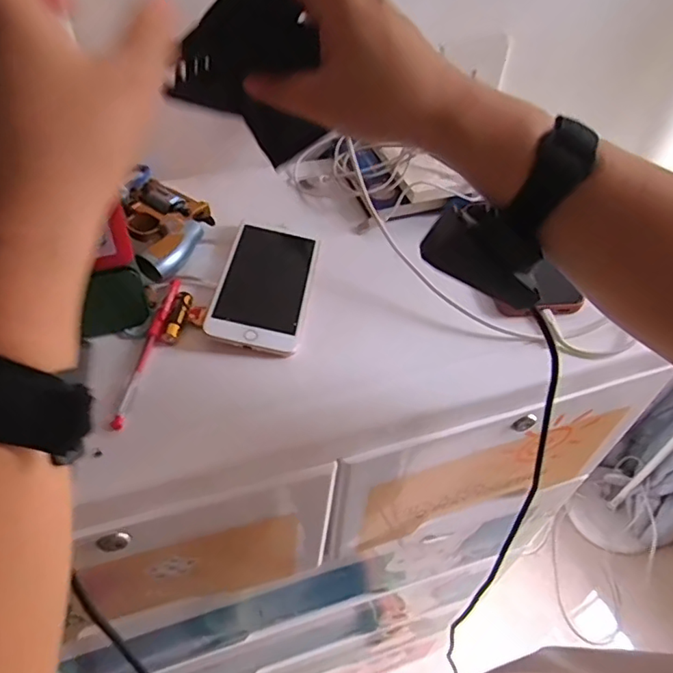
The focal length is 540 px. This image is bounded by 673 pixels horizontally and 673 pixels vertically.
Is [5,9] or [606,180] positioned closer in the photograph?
[5,9]

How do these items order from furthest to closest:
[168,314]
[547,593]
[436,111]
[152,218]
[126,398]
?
[547,593] → [152,218] → [168,314] → [126,398] → [436,111]

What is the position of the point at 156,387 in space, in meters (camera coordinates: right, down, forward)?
(-0.133, 0.038, 0.396)

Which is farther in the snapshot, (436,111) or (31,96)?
(436,111)

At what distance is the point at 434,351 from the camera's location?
1.472 ft

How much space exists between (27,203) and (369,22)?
0.178m

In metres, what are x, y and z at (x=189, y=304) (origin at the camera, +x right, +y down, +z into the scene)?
(-0.123, -0.027, 0.451)

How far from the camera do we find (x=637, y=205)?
0.269 metres

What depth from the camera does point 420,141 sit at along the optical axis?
278mm

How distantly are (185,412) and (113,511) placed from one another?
0.263ft

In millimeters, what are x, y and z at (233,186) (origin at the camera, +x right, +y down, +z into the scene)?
(-112, -163, 586)

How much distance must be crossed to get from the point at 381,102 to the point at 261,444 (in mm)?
240

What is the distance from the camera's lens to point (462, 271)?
0.308 meters

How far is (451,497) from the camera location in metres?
0.544

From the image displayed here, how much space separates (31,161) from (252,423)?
246 millimetres

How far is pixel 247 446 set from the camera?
38.7cm

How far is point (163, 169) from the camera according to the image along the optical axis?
58.1 cm

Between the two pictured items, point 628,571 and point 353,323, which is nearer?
point 353,323

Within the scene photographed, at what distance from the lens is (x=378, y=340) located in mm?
456

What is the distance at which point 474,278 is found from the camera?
1.020ft

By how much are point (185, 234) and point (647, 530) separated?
1.531 metres

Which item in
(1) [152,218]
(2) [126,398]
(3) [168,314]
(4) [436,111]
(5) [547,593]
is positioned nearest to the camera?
(4) [436,111]

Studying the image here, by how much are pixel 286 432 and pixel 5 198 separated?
0.838ft
